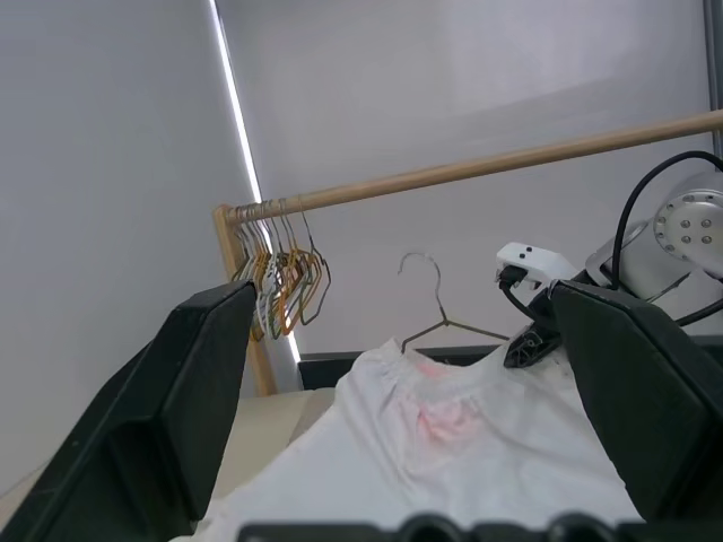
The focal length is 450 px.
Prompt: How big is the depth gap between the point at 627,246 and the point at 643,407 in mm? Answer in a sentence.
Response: The point at 627,246 sits 276 millimetres further back.

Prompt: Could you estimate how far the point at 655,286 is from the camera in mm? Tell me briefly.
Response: About 339 millimetres from the camera.

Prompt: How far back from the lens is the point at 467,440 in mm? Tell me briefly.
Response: Around 484 millimetres.

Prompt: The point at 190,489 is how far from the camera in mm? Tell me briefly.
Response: 69 millimetres from the camera.

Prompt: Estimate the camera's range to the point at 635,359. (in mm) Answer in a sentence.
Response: It's 74 millimetres away.

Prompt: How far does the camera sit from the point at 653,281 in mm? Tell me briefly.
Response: Approximately 340 millimetres.

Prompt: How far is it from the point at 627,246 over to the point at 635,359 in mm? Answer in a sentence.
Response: It comes to 320 millimetres.

